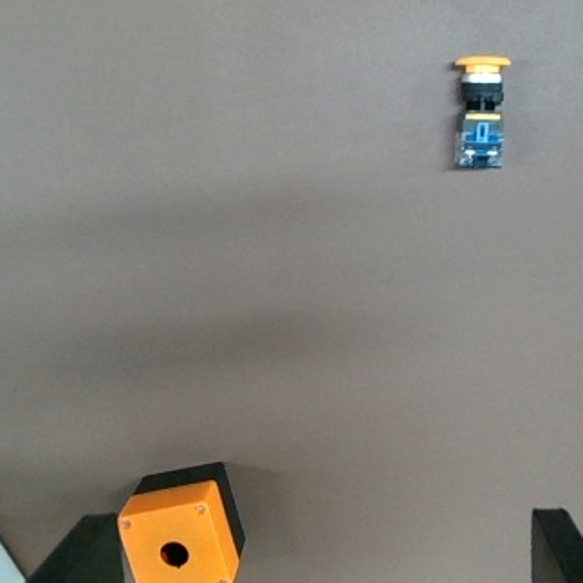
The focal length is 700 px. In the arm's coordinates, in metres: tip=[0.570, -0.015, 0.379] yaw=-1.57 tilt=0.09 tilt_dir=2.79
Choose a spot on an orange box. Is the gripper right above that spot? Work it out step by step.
Orange box: at (181, 533)
Where the gripper would land: (367, 250)
Error right in the image ≈ -0.142 m
Error up in the image ≈ -0.204 m
Image right, in the arm's axes = (cos(yaw), sin(yaw)) = (cos(-1.57), sin(-1.57)) = (0.001, -1.000)
Image up, in the arm's axes = (-sin(yaw), cos(yaw)) = (1.000, 0.001)
Move = error right × image right + error up × image up = -0.142 × (0.001, -1.000) + (-0.204) × (1.000, 0.001) = (-0.204, 0.142) m
New position = tip + move = (0.570, -0.015) + (-0.204, 0.142) = (0.366, 0.127) m
Length of the move = √((-0.204)² + 0.142²) = 0.249 m
Lined up (within 0.02 m)? 0.249 ≥ 0.02, so no
